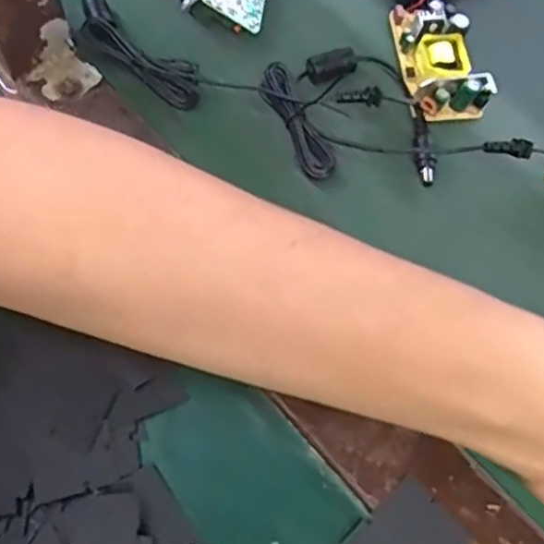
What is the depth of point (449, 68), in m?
0.362
